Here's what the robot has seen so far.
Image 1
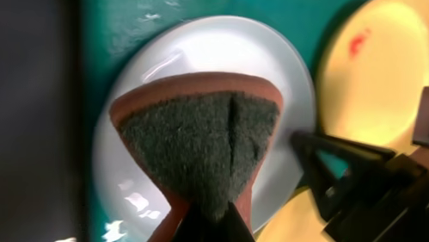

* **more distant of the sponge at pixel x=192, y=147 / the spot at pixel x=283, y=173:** The spot at pixel x=283, y=173.
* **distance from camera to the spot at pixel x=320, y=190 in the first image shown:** 23.6 centimetres.
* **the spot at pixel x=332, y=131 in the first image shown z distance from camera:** 29.7 centimetres.
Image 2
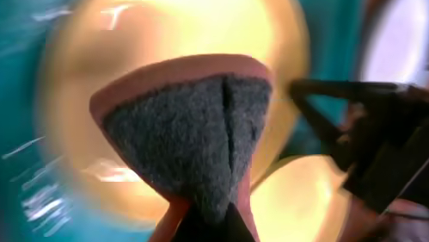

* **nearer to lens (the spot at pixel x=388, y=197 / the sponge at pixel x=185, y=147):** The sponge at pixel x=185, y=147.
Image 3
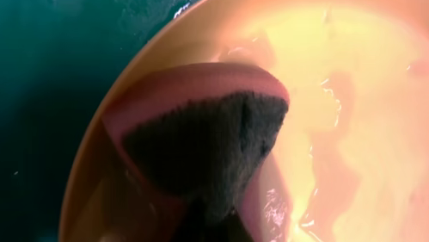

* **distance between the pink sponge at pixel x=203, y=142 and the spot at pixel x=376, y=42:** 7.9 centimetres.
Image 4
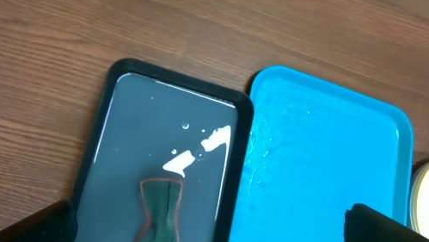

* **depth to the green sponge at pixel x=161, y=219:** 33.0 centimetres.
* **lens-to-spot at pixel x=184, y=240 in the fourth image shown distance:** 35.1 centimetres.
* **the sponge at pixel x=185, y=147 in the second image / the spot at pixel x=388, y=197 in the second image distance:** 14.0 centimetres.
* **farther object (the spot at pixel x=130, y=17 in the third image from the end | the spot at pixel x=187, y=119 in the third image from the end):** The spot at pixel x=130, y=17 in the third image from the end.
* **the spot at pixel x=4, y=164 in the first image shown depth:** 15.8 centimetres.
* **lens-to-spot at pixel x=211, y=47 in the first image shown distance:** 20.6 centimetres.
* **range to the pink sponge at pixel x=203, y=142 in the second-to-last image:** 8.7 centimetres.
